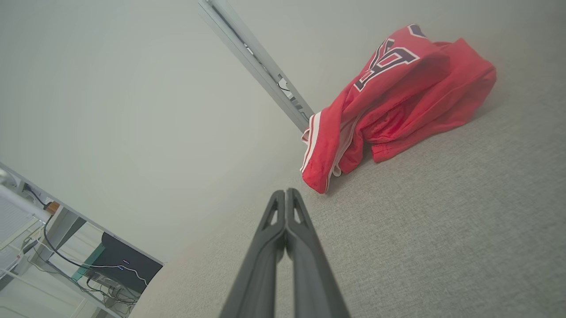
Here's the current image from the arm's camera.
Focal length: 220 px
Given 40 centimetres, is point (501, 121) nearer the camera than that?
Yes.

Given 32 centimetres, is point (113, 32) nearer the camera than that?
No.

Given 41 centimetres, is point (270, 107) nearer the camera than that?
No.

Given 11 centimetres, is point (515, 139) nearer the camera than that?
No.

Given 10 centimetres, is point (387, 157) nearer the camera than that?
No.

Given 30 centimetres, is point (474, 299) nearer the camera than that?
Yes.

